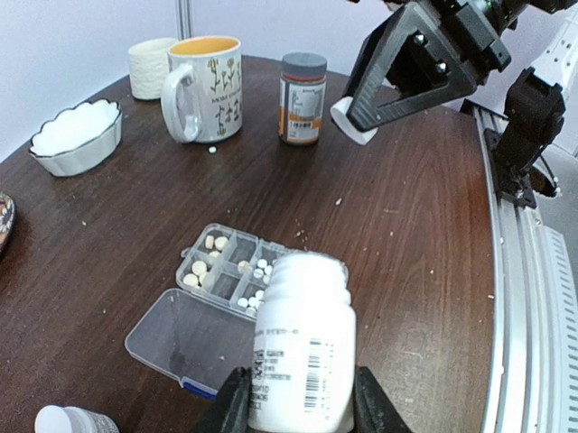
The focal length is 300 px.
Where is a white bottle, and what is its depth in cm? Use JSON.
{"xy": [303, 355], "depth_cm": 7.7}
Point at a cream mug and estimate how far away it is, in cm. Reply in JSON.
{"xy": [201, 99], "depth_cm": 31.3}
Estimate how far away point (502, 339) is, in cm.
21.9
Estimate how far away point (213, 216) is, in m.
0.29
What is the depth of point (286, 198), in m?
0.31
